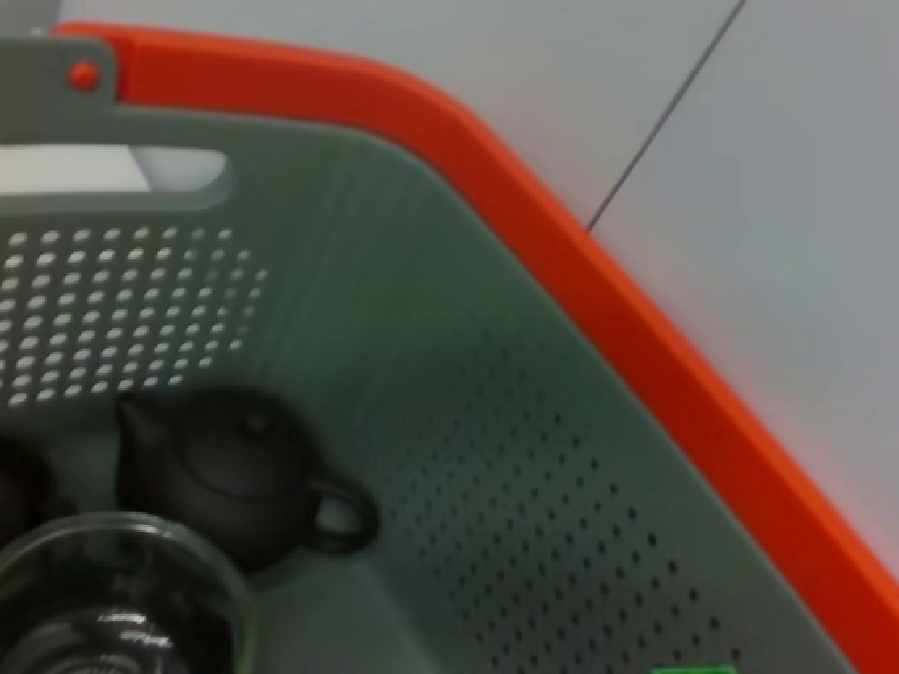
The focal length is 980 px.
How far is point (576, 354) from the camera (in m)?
0.32
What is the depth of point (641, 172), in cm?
31.3
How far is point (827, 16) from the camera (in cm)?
26.3
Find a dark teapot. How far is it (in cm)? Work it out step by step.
Position in the image: (222, 463)
Edges: (117, 479), (338, 479)
Apparent size = 338 - 117 = 221 px
Real size: about 8.4 cm
Depth = focal length * real size / apparent size = 980 * 8.4 / 221 = 37.2 cm
